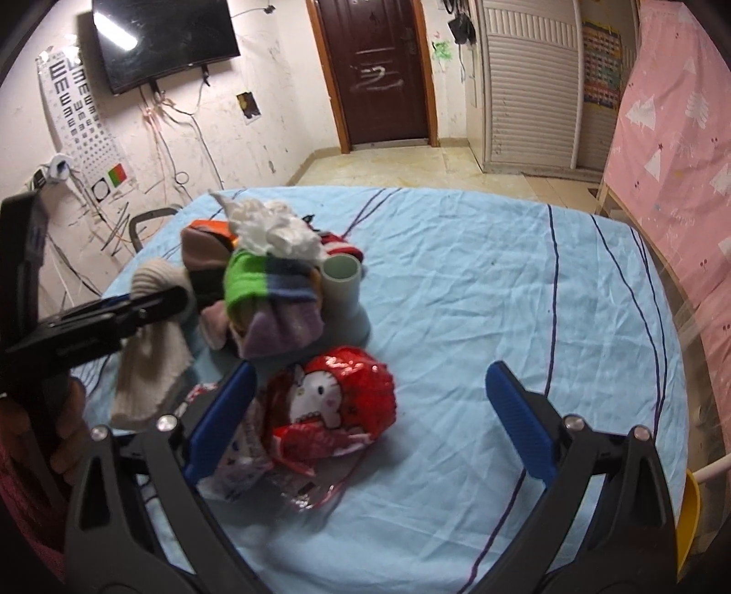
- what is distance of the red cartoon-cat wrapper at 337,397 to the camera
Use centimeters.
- 10.7 centimeters.
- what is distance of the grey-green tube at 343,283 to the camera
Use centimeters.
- 13.1 centimeters.
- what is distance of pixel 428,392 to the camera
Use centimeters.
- 13.0 centimeters.
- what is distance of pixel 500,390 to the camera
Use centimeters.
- 9.5 centimeters.
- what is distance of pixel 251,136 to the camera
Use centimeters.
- 149.9 centimeters.
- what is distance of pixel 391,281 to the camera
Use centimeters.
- 18.5 centimeters.
